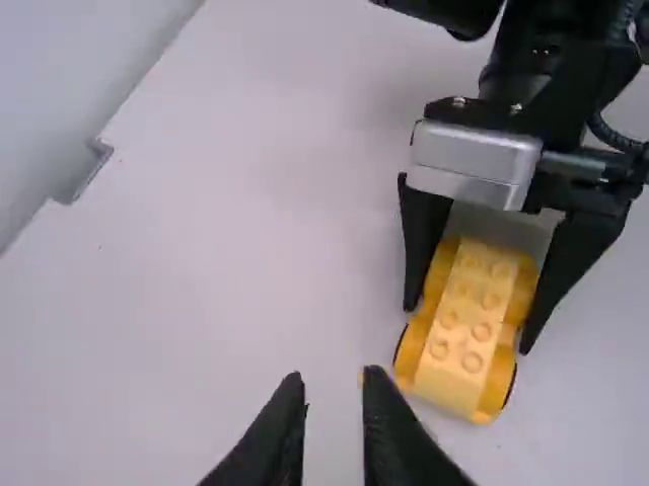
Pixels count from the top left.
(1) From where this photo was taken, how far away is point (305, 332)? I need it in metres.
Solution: 0.251 metres.
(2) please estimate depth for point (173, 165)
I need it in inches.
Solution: 13.2 inches.
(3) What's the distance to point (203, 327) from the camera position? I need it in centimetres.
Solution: 26.7 centimetres.
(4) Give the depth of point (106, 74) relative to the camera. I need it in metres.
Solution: 0.383 metres.
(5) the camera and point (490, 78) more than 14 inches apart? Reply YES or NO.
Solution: NO.
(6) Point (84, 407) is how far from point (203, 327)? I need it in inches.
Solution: 3.7 inches.
